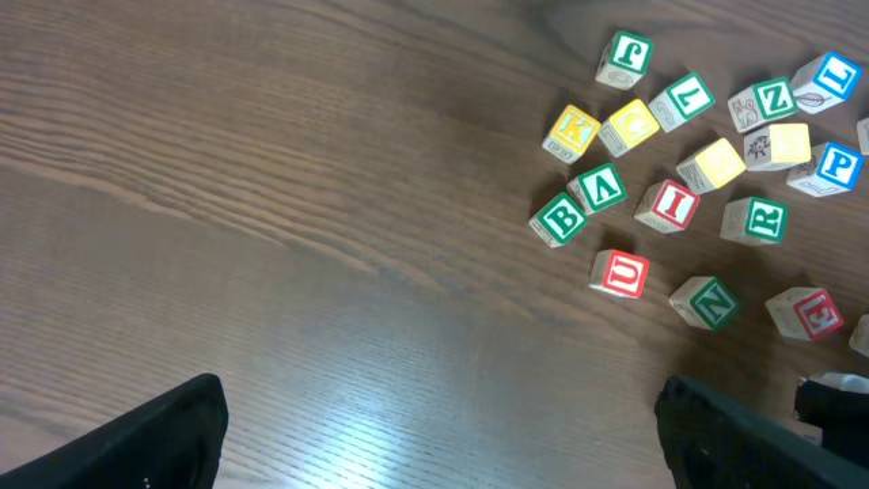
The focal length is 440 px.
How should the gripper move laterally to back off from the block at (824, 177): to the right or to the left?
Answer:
left
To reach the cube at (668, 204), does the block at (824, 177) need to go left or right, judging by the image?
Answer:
left
